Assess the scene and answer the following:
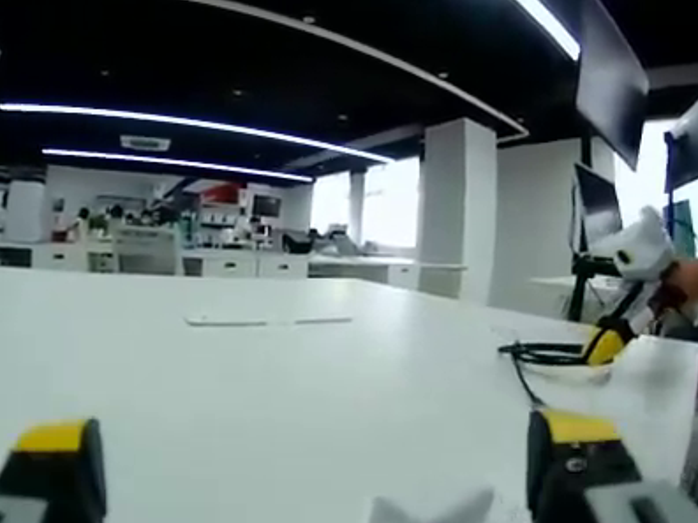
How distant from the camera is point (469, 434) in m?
0.262

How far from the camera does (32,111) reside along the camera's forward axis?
3430mm

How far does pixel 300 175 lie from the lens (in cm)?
613.6

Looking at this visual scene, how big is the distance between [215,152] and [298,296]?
5501 mm

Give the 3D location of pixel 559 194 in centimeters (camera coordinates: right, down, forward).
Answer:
(295.2, -88.7, 450.8)

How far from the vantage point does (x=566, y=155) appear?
4.401m

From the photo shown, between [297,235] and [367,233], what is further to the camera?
[367,233]

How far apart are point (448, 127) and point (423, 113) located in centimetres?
37.3

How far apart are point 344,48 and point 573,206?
3.096 metres

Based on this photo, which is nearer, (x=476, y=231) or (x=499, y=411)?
(x=499, y=411)

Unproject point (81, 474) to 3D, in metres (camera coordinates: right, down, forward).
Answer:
(-0.064, 0.055, 0.063)

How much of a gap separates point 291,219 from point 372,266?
3148 mm

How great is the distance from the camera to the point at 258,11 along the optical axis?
2.336 meters

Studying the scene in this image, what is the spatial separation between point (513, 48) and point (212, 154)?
478.7 centimetres

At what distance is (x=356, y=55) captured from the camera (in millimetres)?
3289

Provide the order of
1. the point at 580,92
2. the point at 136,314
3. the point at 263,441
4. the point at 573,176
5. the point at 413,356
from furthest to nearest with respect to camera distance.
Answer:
the point at 573,176
the point at 580,92
the point at 136,314
the point at 413,356
the point at 263,441

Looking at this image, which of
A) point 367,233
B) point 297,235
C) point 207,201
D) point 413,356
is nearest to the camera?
point 413,356

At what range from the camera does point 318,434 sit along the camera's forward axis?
9.99 inches

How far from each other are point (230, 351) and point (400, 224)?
18.636 ft

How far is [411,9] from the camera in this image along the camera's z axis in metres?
2.513

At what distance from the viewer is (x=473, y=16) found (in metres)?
2.505

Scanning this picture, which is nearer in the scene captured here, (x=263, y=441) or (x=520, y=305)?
(x=263, y=441)

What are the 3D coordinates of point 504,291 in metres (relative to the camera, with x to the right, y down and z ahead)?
(2.325, 0.453, 5.169)
